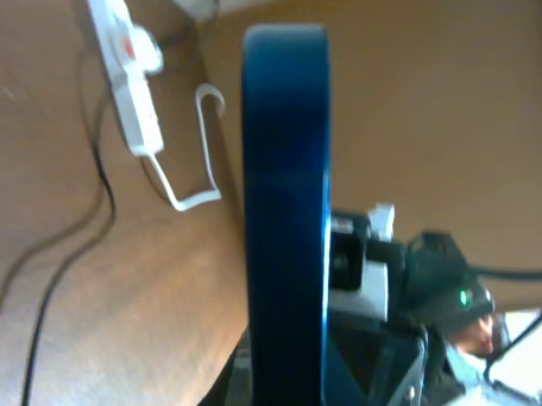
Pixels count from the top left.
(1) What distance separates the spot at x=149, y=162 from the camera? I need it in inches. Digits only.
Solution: 22.0
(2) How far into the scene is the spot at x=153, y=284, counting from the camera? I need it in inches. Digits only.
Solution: 19.9
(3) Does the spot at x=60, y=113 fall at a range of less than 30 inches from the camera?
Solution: yes
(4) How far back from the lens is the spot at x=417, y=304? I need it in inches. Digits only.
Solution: 10.9
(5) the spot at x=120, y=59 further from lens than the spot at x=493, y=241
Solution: no
